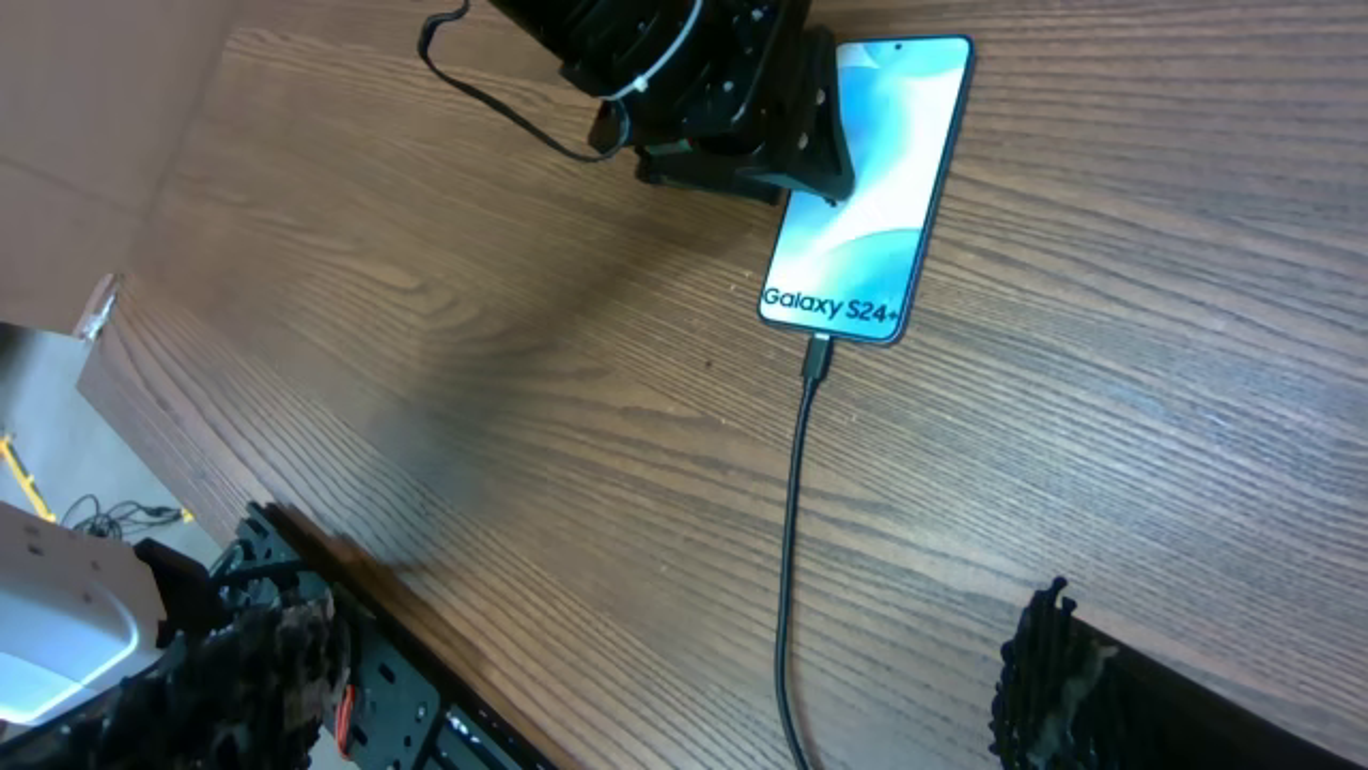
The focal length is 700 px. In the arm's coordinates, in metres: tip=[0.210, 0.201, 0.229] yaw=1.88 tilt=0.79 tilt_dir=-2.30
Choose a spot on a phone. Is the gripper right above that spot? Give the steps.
Phone: at (851, 244)
Going straight down, the gripper lands at: (929, 574)
Error right in the image ~ -0.024 m
Error up in the image ~ 0.158 m
Image right, in the arm's axes = (cos(yaw), sin(yaw)) = (cos(1.88), sin(1.88)) = (-0.304, 0.953)
Image up, in the arm's axes = (-sin(yaw), cos(yaw)) = (-0.953, -0.304)
Move = error right * image right + error up * image up = -0.024 * (-0.304, 0.953) + 0.158 * (-0.953, -0.304) = (-0.143, -0.071) m
Target = tip + move = (0.210, 0.201) + (-0.143, -0.071) = (0.067, 0.130) m
Distance to move = sqrt((-0.143)**2 + (-0.071)**2) = 0.160 m
Lined up (within 0.02 m)? 0.160 >= 0.02, so no
